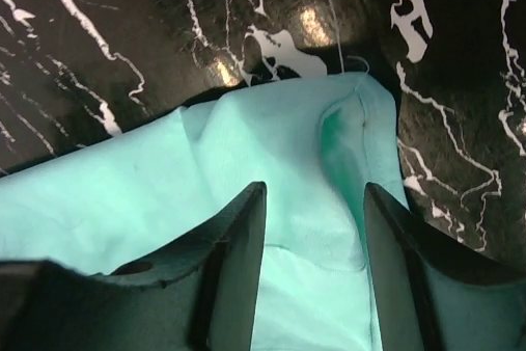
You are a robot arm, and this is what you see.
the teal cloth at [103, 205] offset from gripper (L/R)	14.5 centimetres to the left.
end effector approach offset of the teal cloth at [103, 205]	6.2 centimetres.
